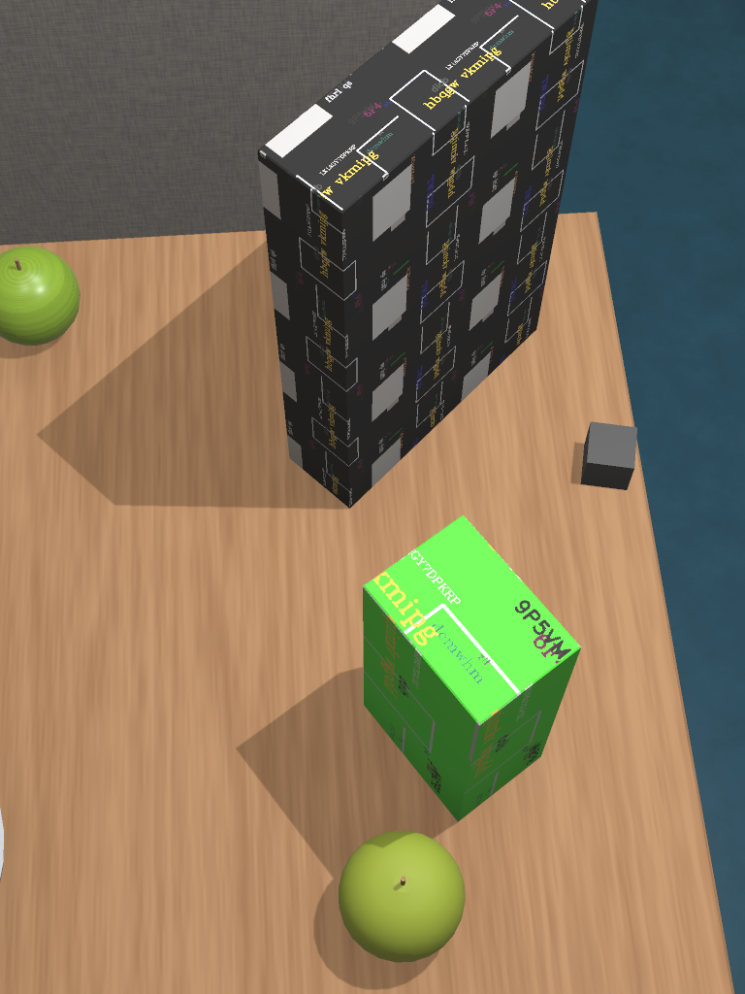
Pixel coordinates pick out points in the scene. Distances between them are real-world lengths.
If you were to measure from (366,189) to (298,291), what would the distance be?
0.329ft

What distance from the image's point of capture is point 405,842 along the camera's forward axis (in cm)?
76.0

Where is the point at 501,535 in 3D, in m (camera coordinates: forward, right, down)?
(0.904, 0.081, 0.024)

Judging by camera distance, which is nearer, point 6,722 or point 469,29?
point 469,29

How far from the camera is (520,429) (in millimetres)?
938

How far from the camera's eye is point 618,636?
0.873 metres

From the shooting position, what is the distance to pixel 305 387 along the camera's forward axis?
2.699 feet

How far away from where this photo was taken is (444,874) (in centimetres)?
75.3

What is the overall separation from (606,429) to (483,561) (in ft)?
0.784

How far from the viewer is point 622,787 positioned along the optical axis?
2.725ft

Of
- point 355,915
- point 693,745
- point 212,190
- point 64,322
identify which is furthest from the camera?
point 693,745

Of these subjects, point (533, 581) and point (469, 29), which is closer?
point (469, 29)

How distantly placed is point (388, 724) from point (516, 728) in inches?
4.74

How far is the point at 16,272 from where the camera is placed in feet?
3.020

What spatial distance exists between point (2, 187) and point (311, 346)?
2.742 feet

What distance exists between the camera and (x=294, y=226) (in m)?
0.688

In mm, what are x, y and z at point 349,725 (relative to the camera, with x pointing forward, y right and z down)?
(847, -14, 135)

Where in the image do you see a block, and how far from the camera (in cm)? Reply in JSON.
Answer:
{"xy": [609, 455], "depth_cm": 89.6}
